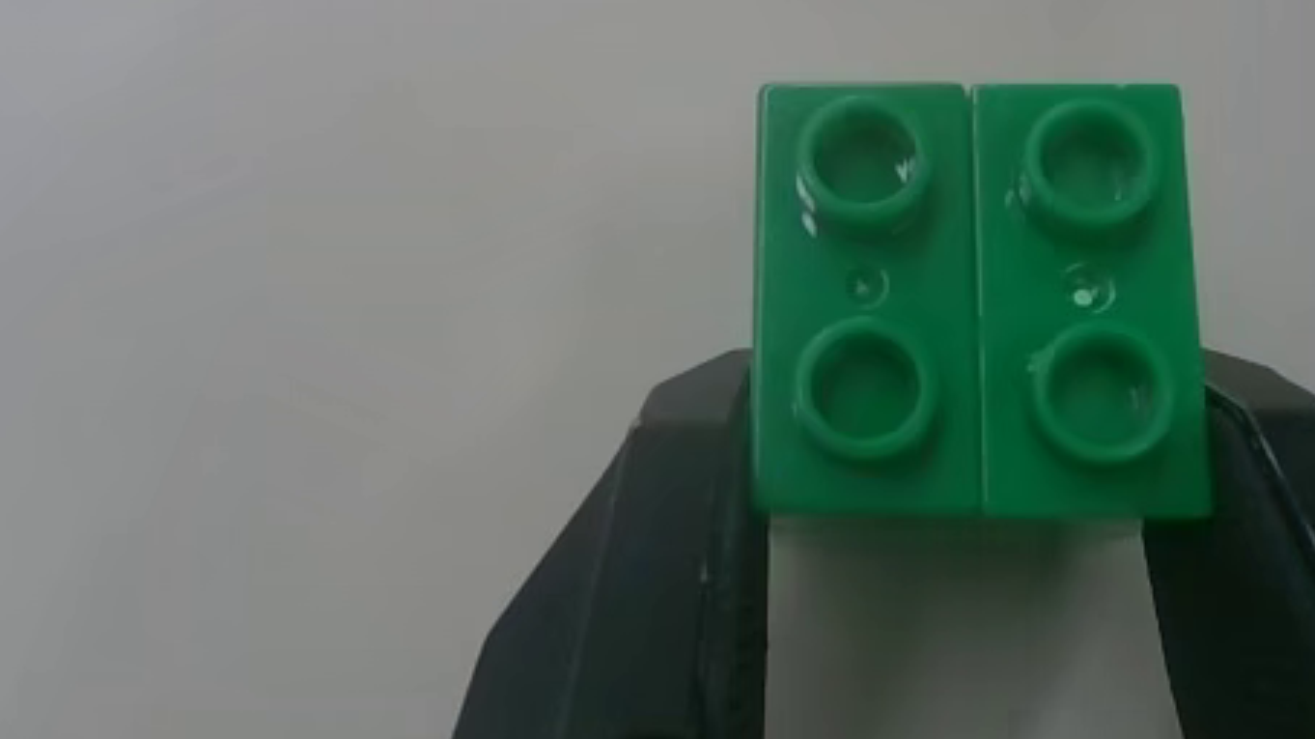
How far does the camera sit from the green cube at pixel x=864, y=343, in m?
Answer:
around 0.081 m
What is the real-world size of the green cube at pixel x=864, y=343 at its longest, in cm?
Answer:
around 3.1 cm
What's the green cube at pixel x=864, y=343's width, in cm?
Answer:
around 1.6 cm
